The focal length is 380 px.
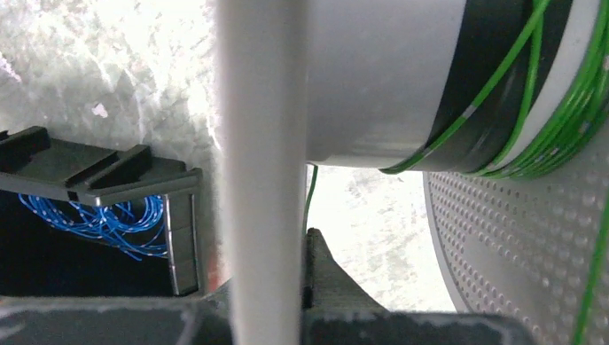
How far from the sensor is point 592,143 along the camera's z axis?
8.1 cm

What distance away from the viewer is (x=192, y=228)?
0.285 meters

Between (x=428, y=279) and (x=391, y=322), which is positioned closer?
(x=391, y=322)

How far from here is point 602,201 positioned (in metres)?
0.077

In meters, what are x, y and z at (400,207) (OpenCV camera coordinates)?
(0.069, 0.026, 0.273)

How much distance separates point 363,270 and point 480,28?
25.7 cm

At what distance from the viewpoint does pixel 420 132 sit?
0.264 ft

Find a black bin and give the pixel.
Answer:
(76, 168)

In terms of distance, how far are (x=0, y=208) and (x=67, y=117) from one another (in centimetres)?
9.1

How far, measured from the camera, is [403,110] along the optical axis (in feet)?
0.253

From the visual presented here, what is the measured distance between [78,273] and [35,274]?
0.033 meters

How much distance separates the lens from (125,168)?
0.843 ft

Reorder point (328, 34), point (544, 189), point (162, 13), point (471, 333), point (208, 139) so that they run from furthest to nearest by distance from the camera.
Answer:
point (208, 139)
point (162, 13)
point (544, 189)
point (328, 34)
point (471, 333)

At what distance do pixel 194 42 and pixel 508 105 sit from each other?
22.1cm

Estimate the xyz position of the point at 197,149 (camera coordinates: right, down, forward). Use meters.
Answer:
(-0.080, -0.017, 0.290)

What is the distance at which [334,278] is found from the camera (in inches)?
3.58

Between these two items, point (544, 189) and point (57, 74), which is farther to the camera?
point (57, 74)

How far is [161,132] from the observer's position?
0.290 metres
